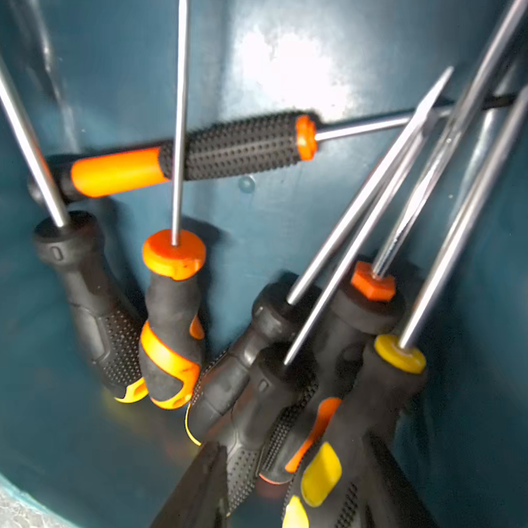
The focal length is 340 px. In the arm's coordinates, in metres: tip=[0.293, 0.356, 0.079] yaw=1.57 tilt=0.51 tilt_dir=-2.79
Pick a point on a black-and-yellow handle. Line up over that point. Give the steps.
Black-and-yellow handle: pixel (341, 453)
Going straight down, the gripper lands at: (306, 422)
Offset right in the picture: about 0.013 m
Offset up in the picture: about 0.000 m
Picture right, in the arm's axes = (cos(yaw), sin(yaw)) = (cos(1.57), sin(1.57)) = (0.001, 1.000)
Picture up, in the arm's axes = (-sin(yaw), cos(yaw)) = (-1.000, 0.001)
Move = offset right * picture right + offset up * picture up = 0.013 * (0.001, 1.000) + 0.000 * (-1.000, 0.001) = (0.000, 0.013) m
New position = tip + move = (0.293, 0.356) + (0.000, 0.013) = (0.293, 0.369) m
Length of the move = sqrt(0.000^2 + 0.013^2) = 0.013 m
Already lined up (within 0.02 m)? 0.013 < 0.02, so yes
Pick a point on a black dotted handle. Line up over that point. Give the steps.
Black dotted handle: pixel (252, 453)
Going straight down, the gripper lands at: (306, 422)
Offset right in the picture: about -0.018 m
Offset up in the picture: about -0.008 m
Picture right, in the arm's axes = (cos(yaw), sin(yaw)) = (cos(1.57), sin(1.57)) = (0.001, 1.000)
Picture up, in the arm's axes = (-sin(yaw), cos(yaw)) = (-1.000, 0.001)
Move = offset right * picture right + offset up * picture up = -0.018 * (0.001, 1.000) + (-0.008) * (-1.000, 0.001) = (0.008, -0.018) m
New position = tip + move = (0.293, 0.356) + (0.008, -0.018) = (0.301, 0.338) m
Length of the move = sqrt(0.008^2 + (-0.018)^2) = 0.01970 m
Already lined up (within 0.02 m)? 0.01970 < 0.02, so yes
